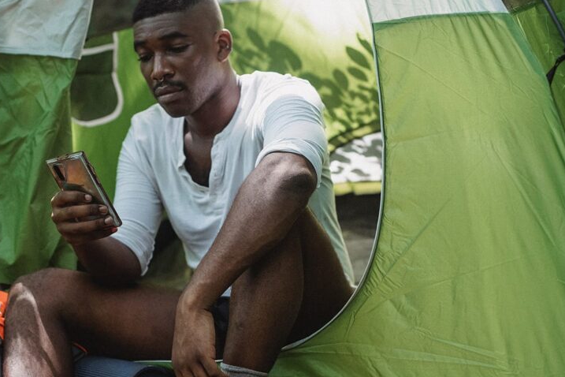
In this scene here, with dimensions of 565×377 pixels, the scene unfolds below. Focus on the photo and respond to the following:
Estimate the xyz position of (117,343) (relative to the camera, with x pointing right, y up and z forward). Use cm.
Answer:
(-41, -38, 201)

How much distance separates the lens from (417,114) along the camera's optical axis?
5.77ft

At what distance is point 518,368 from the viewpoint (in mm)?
1606

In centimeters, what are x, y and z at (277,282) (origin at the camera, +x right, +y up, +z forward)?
(-1, -19, 165)

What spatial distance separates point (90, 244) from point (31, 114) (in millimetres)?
741

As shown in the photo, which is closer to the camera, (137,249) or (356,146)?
(137,249)

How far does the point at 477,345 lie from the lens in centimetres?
165

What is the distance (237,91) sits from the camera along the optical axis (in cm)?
222

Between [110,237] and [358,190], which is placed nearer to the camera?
[110,237]

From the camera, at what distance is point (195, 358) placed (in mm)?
1542

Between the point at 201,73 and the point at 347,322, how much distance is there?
0.79m

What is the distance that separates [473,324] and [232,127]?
82 cm

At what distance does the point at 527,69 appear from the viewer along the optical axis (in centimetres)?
171

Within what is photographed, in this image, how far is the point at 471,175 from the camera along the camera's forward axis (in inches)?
67.0

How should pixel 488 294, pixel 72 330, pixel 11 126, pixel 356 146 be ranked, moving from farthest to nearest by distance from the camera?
pixel 356 146 → pixel 11 126 → pixel 72 330 → pixel 488 294

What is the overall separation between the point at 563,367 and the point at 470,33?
72 cm

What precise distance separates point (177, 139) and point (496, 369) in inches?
41.6

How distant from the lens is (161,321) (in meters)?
1.98

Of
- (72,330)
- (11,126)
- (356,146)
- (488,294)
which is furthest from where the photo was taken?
(356,146)

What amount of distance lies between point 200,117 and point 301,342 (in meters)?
0.68

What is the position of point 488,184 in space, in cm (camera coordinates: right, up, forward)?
(42, 1, 169)

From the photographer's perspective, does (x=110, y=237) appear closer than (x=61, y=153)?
Yes

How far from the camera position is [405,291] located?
1.73 metres
